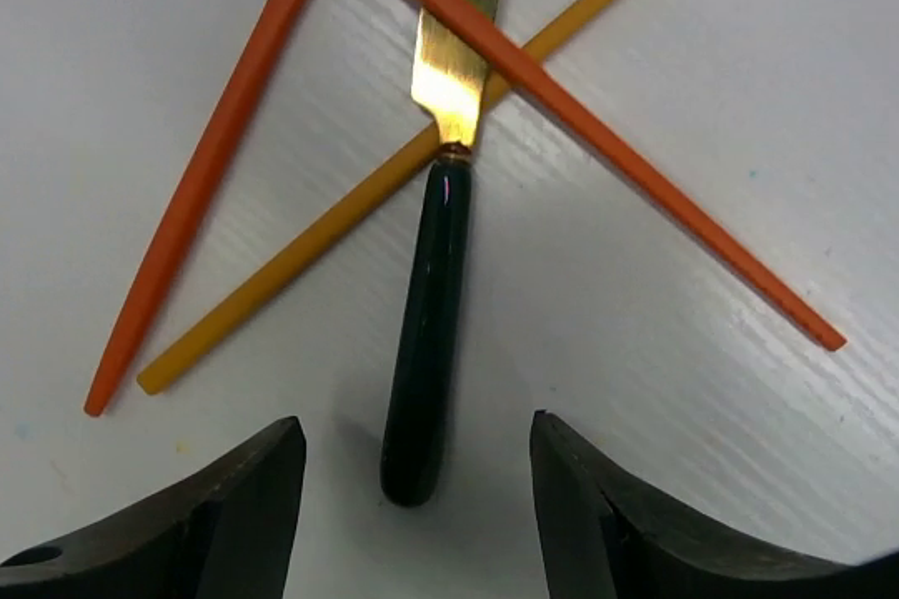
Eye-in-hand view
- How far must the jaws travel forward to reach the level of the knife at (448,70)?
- Approx. 59 millimetres
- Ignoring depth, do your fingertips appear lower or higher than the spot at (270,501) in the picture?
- Higher
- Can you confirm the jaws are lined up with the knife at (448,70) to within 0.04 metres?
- No
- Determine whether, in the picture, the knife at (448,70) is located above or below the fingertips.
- Above
